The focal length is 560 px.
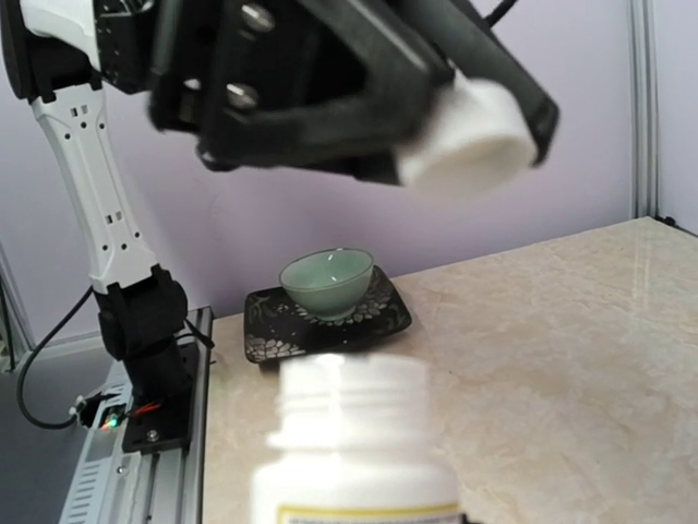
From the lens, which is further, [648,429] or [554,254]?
[554,254]

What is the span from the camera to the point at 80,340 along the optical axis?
76.8 cm

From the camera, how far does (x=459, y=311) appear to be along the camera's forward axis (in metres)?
0.672

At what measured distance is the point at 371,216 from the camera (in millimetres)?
805

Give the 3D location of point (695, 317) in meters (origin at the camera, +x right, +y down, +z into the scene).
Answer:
(0.392, 0.061, 0.557)

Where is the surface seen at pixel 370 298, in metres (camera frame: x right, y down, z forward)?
(0.034, 0.046, 0.707)

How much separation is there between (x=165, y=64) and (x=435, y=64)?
0.297ft

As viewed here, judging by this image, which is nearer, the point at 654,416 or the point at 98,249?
the point at 654,416

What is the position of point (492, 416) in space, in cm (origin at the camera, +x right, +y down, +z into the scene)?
(13.4, 13.9, 48.4)

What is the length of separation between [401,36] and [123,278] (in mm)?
468

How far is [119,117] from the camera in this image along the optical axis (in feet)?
2.257

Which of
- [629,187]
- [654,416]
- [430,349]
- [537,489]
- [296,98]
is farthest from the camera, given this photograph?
[629,187]

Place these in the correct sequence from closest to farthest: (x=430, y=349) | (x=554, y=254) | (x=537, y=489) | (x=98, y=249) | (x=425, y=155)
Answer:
(x=425, y=155), (x=537, y=489), (x=98, y=249), (x=430, y=349), (x=554, y=254)

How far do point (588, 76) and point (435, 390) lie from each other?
570 millimetres

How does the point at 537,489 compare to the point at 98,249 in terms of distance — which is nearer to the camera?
the point at 537,489

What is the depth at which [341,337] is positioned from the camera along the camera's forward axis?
2.110ft

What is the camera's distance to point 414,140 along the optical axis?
0.351ft

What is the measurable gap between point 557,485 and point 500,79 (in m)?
0.364

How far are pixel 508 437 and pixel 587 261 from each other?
0.375 meters

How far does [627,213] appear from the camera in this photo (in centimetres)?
90.1

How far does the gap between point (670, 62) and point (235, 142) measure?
847 mm

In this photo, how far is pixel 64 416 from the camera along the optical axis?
589 millimetres

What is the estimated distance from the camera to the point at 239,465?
1.575 ft
